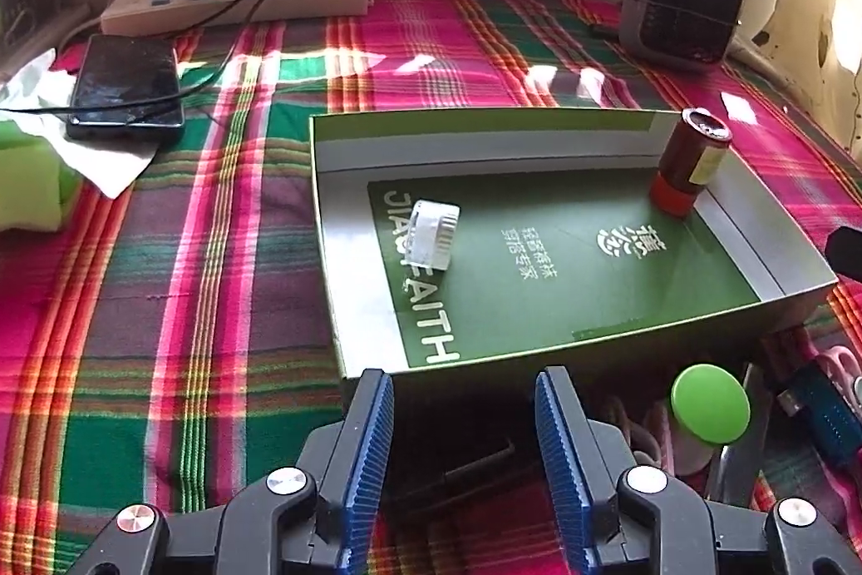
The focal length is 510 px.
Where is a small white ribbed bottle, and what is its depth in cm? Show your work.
Location: (433, 232)
Endpoints: (424, 268), (436, 202)
Apparent size = √((436 − 424)² + (268 − 202)²) = 67 px
Actual size ≈ 2.8 cm
Distance = focal length × actual size ÷ apparent size = 510 × 2.8 ÷ 67 = 21.3 cm
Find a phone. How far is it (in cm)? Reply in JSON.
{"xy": [127, 85], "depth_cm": 27.1}
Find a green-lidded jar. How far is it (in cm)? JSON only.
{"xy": [709, 403], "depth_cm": 16.1}
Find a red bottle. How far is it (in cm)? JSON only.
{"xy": [691, 161], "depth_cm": 25.1}
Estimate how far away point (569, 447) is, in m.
0.090
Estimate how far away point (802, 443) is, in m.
0.184
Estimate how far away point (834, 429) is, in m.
0.175
